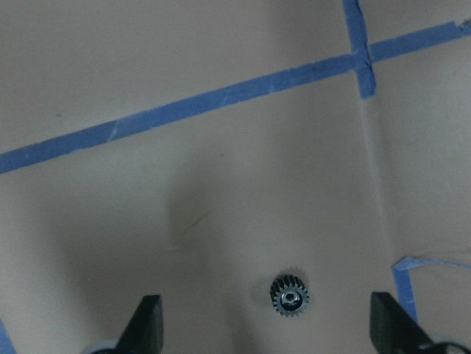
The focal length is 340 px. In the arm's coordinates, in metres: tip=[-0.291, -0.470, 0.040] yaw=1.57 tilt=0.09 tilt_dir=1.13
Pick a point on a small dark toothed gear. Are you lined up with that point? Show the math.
Small dark toothed gear: pixel (288, 291)
Where the gripper would land: (253, 264)
Offset right in the picture ~ 0.020 m
Offset up in the picture ~ -0.016 m
Picture right, in the arm's axes = (cos(yaw), sin(yaw)) = (cos(1.57), sin(1.57)) = (0.001, 1.000)
Picture up, in the arm's axes = (-sin(yaw), cos(yaw)) = (-1.000, 0.001)
Move = offset right * picture right + offset up * picture up = 0.020 * (0.001, 1.000) + (-0.016) * (-1.000, 0.001) = (0.016, 0.020) m
Goal = tip + move = (-0.291, -0.470) + (0.016, 0.020) = (-0.275, -0.450) m
Distance to move = sqrt(0.016**2 + 0.020**2) = 0.026 m
Lined up (within 0.02 m)? 0.026 >= 0.02, so no
